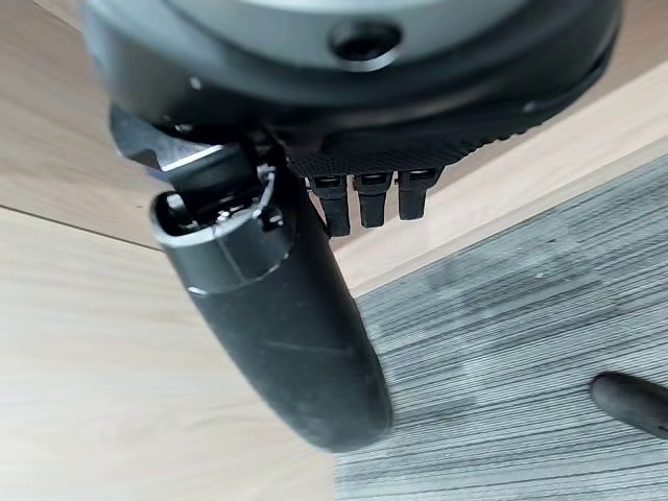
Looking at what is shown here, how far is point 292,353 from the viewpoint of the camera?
0.07 meters

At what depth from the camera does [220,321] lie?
6.8 centimetres

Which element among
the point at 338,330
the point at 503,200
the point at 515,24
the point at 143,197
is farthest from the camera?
the point at 503,200

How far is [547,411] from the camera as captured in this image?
1.710 feet

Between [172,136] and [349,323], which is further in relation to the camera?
[349,323]

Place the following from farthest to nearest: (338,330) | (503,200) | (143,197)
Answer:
(503,200), (143,197), (338,330)

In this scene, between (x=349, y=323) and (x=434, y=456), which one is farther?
(x=434, y=456)

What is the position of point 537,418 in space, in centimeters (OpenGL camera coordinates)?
(34.6, -26.4, -52.7)

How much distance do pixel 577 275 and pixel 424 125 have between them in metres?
0.62

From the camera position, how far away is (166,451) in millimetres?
414

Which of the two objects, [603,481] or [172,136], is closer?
[172,136]

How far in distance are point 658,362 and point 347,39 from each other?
2.135ft

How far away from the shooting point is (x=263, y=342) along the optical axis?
6.9cm

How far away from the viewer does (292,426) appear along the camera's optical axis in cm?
8.8

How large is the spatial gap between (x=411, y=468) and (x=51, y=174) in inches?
29.80

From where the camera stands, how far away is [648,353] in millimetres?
456

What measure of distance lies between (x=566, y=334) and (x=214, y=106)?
64.4 cm

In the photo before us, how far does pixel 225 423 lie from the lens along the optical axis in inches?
19.01

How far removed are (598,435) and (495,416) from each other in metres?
0.15

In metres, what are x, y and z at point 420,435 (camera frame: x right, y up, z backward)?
(0.178, -0.353, -0.634)

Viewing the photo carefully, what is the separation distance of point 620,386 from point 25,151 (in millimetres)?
841

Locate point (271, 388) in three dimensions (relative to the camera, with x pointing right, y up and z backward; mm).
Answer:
(-15, -32, -78)

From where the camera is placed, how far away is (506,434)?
54.8 cm
